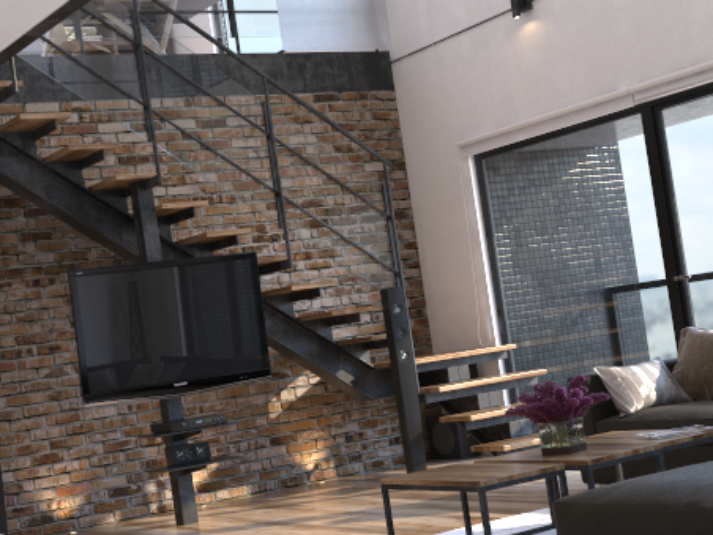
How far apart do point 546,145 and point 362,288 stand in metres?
1.68

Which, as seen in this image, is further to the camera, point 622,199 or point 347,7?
point 347,7

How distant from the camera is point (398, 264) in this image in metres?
8.78

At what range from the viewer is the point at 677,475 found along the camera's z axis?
4.31 metres

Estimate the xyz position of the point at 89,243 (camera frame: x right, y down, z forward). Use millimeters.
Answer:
(-1682, -149, 8705)

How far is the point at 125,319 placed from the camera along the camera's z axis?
775 centimetres

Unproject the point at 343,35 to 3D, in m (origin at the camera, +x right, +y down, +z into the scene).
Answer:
(-0.10, -1.64, 9.93)

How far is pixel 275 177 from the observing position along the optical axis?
8390 mm

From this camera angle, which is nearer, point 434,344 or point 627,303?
point 627,303

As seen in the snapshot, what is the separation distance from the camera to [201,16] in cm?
949

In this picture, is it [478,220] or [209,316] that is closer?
[209,316]

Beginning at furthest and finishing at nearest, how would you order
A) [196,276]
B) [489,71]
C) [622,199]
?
[489,71]
[622,199]
[196,276]

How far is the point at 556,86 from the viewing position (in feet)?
29.0

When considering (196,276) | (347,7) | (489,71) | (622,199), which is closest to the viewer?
(196,276)

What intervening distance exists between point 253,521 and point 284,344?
1.43 meters

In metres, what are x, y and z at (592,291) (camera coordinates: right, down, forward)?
(1.46, 0.15, 8.84)

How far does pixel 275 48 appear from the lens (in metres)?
11.6

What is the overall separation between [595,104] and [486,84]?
1.02m

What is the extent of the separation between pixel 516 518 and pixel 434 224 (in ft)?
12.4

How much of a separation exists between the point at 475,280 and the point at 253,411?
1779 mm

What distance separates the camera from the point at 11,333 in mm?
8350

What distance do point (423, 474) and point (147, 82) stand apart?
3.35 m

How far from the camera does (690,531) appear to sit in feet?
12.9
